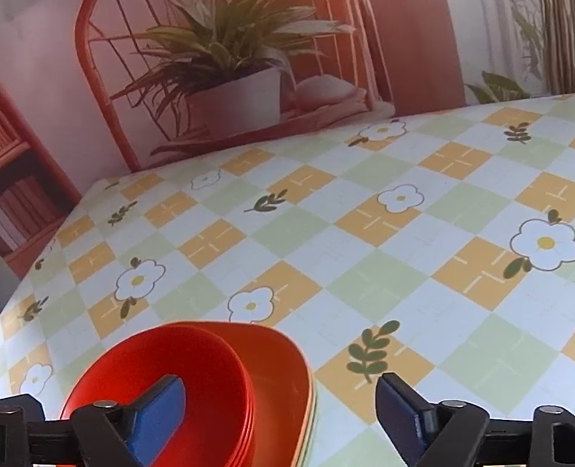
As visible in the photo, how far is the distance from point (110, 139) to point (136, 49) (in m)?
0.16

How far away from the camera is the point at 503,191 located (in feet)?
1.18

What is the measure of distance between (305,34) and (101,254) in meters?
0.40

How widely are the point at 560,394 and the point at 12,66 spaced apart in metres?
0.75

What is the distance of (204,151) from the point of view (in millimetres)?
697

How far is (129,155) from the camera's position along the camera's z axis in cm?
69.4

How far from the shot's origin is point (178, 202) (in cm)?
52.6

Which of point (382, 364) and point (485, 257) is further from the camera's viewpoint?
point (485, 257)

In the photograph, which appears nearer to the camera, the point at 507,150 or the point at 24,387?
the point at 24,387

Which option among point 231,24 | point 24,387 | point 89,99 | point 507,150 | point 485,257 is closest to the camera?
point 485,257

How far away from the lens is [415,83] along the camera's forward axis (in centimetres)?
62.2

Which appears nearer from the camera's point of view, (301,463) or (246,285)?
(301,463)

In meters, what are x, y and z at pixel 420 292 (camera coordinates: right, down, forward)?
(0.095, 0.041, 0.307)

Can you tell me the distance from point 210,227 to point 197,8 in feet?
1.03

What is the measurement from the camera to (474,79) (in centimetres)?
60.4

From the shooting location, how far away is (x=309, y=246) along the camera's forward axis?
38.3 cm

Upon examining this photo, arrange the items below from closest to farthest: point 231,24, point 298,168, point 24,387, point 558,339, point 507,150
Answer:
point 558,339 → point 24,387 → point 507,150 → point 298,168 → point 231,24

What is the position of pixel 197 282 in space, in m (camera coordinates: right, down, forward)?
(-0.081, 0.043, 0.395)

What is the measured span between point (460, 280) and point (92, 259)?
0.40 metres

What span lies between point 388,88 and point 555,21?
292 mm

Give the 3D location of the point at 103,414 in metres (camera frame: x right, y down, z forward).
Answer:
(-0.039, 0.038, 0.084)

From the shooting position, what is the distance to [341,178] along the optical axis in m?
0.45

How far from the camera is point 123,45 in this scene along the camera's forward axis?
56.2 centimetres
